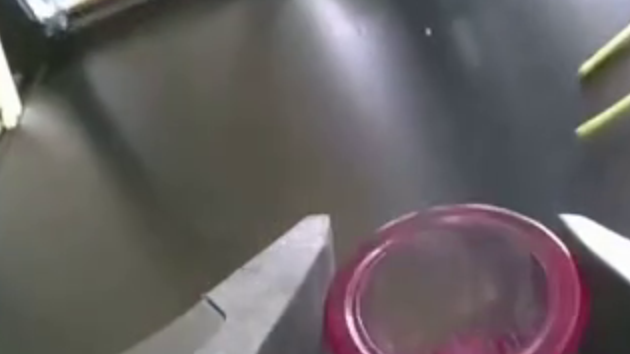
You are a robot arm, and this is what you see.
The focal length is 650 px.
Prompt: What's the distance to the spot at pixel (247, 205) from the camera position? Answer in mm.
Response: about 347 mm

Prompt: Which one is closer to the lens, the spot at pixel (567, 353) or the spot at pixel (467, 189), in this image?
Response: the spot at pixel (567, 353)

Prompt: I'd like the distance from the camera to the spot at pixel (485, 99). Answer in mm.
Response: about 331 mm

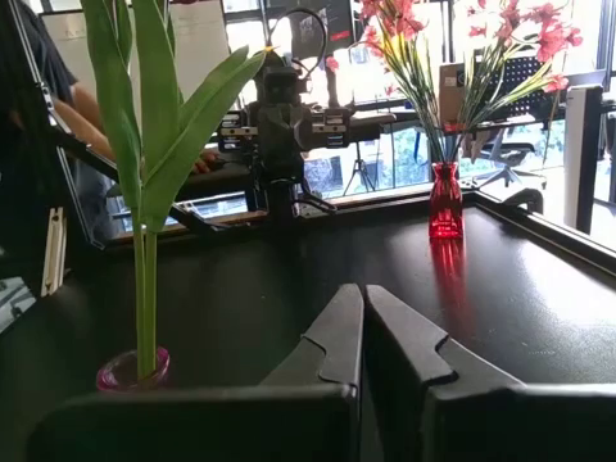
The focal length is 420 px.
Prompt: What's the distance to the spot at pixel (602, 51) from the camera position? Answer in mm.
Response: about 3856 mm

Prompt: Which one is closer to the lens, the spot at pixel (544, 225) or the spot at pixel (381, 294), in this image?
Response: the spot at pixel (381, 294)

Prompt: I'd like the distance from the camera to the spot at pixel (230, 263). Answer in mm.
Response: about 657 mm

